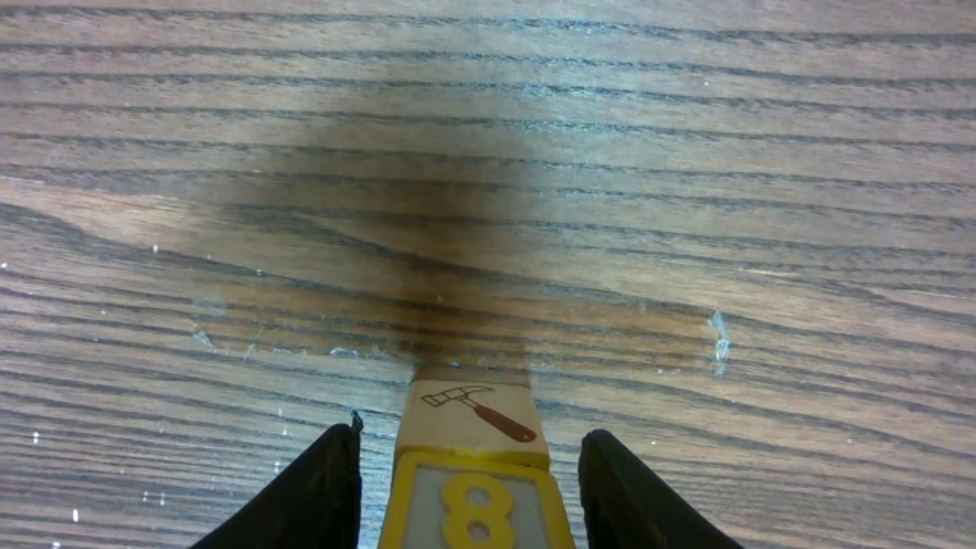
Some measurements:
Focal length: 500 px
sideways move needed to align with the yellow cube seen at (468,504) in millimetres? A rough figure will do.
Left by 2 millimeters.
